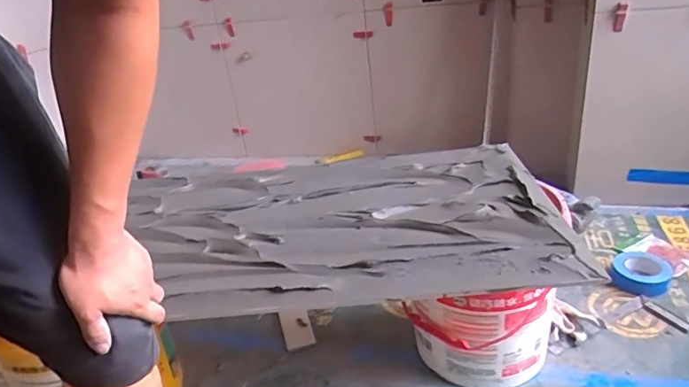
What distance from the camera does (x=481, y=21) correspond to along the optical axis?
1534 mm

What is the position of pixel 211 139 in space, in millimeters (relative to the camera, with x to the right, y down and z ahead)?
(-566, -230, 2116)

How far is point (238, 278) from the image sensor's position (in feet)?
2.56

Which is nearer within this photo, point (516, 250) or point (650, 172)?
point (516, 250)

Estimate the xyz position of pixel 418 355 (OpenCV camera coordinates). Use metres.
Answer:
(0.163, 0.355, 1.077)

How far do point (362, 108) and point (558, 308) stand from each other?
1085 mm

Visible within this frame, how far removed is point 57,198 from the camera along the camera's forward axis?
499mm

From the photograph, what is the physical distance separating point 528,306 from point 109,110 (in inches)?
29.43

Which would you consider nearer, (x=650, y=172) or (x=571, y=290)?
(x=571, y=290)

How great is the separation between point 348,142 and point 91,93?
159.4cm

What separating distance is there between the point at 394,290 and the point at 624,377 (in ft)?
1.95

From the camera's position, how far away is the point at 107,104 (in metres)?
0.43

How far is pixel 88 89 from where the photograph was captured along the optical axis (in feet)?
1.38

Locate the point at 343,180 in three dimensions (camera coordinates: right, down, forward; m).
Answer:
(-0.002, -0.028, 1.058)

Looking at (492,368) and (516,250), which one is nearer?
(516,250)

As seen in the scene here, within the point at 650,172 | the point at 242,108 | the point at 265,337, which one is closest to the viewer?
the point at 265,337

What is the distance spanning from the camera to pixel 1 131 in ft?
1.52

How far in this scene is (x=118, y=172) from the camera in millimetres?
467

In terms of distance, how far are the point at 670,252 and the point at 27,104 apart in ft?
4.78

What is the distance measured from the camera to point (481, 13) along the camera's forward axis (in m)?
1.53

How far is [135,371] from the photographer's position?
582 mm

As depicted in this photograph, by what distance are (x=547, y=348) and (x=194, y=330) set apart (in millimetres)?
811

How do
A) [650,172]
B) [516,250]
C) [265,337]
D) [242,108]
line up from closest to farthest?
1. [516,250]
2. [265,337]
3. [650,172]
4. [242,108]
